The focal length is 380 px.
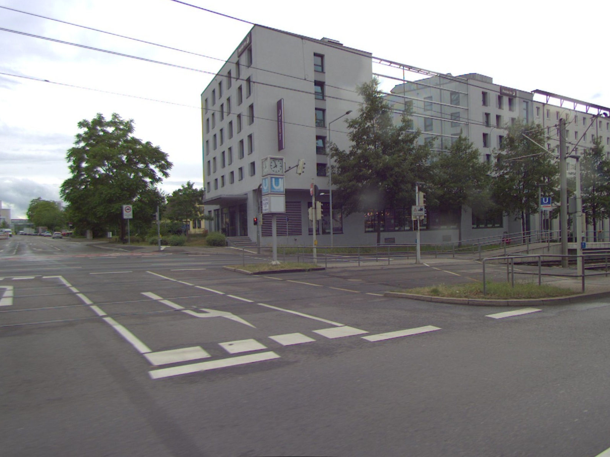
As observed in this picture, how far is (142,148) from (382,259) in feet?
108

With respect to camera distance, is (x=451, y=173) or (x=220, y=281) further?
(x=451, y=173)

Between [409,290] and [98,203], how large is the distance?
131 ft

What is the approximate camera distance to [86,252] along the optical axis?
1019 inches

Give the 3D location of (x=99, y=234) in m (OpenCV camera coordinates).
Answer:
(-36.29, 0.95, 65.45)

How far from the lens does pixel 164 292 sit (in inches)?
367

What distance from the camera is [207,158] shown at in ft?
173

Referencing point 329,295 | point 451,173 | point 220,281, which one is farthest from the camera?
point 451,173

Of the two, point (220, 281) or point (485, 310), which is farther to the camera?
point (220, 281)

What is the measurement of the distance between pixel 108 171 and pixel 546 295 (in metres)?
48.0

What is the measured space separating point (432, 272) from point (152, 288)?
32.8 ft

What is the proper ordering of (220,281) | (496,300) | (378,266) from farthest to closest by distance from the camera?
(378,266) → (220,281) → (496,300)

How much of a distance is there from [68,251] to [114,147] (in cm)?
1651

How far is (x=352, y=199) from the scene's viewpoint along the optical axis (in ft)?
116

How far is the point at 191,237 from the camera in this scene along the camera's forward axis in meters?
38.6

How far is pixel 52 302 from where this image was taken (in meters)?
8.10

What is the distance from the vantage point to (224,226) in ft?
147

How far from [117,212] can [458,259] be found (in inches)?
1416

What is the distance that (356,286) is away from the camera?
1060cm

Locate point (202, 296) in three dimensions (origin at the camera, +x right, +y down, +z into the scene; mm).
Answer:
(-2516, 1595, 9154)

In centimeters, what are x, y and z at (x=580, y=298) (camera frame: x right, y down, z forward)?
(621, 152, 859)

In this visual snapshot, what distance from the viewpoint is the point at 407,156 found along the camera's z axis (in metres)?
32.4

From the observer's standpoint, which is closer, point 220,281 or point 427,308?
point 427,308
